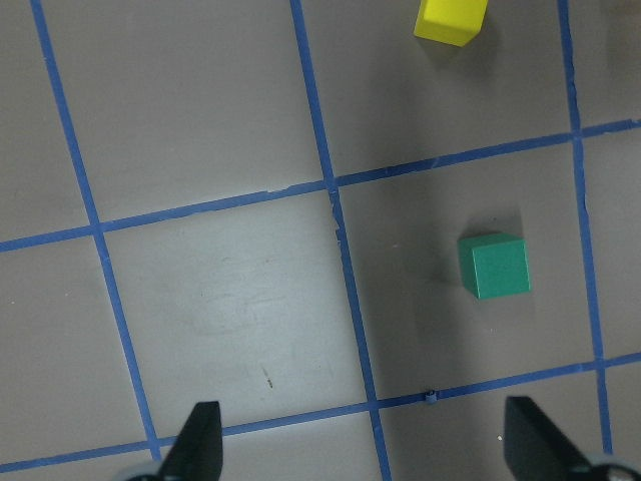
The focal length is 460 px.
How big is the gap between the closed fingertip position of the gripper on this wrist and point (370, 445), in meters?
0.377

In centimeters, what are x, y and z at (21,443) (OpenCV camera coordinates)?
(-33.0, 22.2, 50.0)

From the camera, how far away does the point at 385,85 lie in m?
0.439

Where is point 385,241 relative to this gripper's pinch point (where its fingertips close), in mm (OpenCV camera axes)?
(48, -57, 303)

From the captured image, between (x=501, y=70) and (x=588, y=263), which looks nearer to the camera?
(x=501, y=70)

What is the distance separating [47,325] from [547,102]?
0.547 meters

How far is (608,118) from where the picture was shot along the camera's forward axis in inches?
17.43

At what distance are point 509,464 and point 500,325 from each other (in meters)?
0.355

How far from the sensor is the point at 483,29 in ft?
1.414

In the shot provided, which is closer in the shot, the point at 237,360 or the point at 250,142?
the point at 250,142

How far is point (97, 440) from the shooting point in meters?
0.499

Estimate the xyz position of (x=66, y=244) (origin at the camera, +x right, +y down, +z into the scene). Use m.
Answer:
(-0.260, 0.004, 0.465)

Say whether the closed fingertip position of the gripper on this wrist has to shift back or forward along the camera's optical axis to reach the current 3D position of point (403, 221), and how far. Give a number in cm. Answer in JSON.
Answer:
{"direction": "forward", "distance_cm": 29.9}

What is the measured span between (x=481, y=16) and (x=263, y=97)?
20.3cm

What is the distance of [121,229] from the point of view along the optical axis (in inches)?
18.22

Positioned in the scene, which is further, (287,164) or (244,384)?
(244,384)

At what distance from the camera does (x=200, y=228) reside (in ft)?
1.517

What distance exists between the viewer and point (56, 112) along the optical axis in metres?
0.445

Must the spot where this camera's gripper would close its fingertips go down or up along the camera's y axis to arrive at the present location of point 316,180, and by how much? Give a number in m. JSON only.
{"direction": "up", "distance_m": 0.116}

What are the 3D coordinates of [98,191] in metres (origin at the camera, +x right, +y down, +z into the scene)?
(-0.223, -0.047, 0.457)

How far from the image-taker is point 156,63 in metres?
0.437

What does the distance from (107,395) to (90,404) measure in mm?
22

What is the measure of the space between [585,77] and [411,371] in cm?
33.4

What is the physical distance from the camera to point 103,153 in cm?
45.1

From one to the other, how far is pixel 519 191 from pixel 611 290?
0.141m
